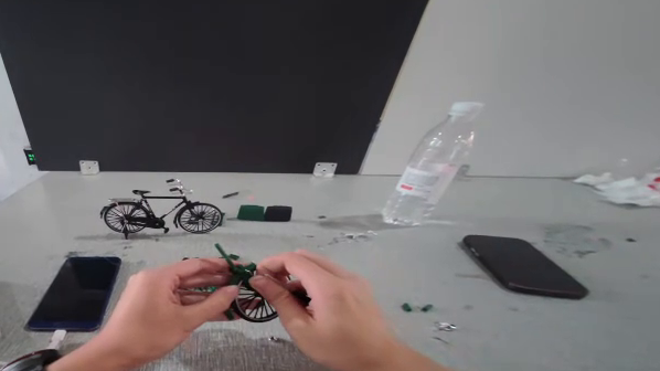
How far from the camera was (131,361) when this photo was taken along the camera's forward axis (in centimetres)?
17.3

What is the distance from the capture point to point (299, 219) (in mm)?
620

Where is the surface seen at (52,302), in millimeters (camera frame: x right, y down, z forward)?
(-270, 151, 263)

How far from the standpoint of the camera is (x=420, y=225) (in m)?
0.678

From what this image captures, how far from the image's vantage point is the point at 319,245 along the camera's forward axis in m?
0.532

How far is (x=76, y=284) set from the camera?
302mm

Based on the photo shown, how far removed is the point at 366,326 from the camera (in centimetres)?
24.2

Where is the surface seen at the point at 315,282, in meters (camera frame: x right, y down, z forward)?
(-0.004, 0.088, 0.251)

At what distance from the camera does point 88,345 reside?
0.550 feet

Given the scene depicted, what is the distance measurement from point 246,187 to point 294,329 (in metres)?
0.569

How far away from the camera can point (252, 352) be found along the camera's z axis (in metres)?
0.280

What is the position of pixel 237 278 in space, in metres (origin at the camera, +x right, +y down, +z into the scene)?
(-0.063, 0.094, 0.262)

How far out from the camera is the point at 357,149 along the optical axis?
93.6cm

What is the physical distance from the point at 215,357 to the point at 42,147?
77.9cm
